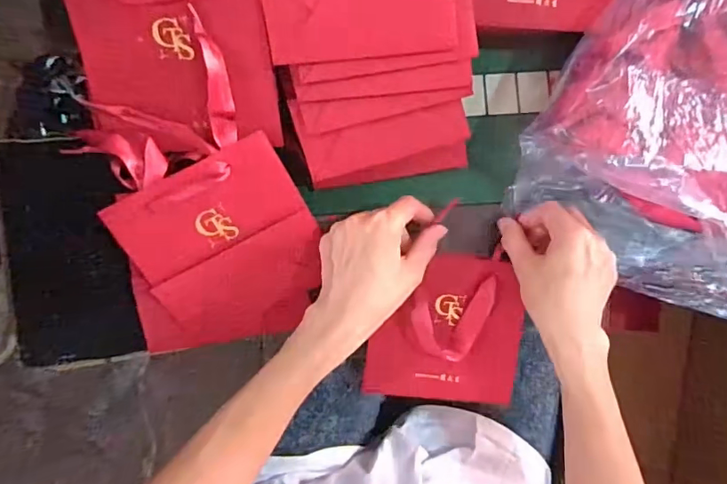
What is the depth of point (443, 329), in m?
0.445
